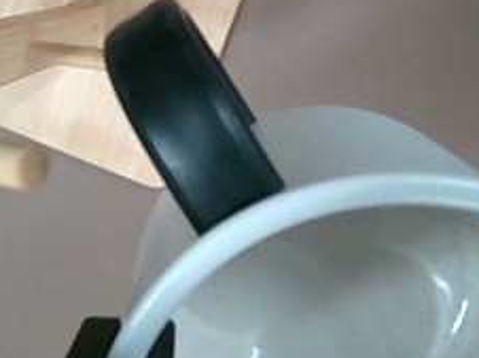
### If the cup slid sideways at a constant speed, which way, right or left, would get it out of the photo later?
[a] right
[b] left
b

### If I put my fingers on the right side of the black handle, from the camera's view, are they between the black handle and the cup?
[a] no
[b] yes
b

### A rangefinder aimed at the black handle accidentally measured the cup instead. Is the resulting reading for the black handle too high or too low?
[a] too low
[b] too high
b

